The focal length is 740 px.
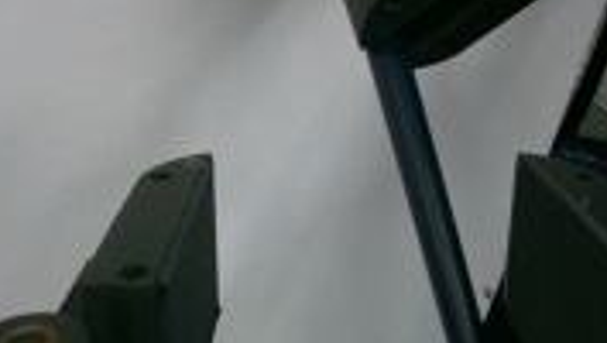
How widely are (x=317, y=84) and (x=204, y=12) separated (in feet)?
0.124

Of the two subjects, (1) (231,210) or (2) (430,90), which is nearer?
(1) (231,210)

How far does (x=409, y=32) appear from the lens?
0.417ft

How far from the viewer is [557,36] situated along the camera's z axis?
27.8cm

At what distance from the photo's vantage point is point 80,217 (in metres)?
0.165

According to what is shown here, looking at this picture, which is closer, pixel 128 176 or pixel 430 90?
pixel 128 176

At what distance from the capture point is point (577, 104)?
0.874 feet

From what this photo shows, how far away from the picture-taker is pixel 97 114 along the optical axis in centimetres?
17.8

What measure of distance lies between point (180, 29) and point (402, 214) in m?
0.079

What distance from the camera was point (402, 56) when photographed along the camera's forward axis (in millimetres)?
128

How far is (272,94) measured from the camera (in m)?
0.205

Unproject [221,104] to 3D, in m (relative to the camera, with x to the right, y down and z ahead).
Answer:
(-0.022, -0.018, 0.196)

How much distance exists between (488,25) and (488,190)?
0.353 feet

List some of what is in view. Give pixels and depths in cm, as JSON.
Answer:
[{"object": "handle", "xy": [426, 176], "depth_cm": 12.6}]

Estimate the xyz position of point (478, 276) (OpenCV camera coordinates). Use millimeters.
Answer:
(49, 29, 210)

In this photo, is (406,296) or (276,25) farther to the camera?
(276,25)

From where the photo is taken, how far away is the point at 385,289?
193 mm

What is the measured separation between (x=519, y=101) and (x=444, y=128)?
0.039m
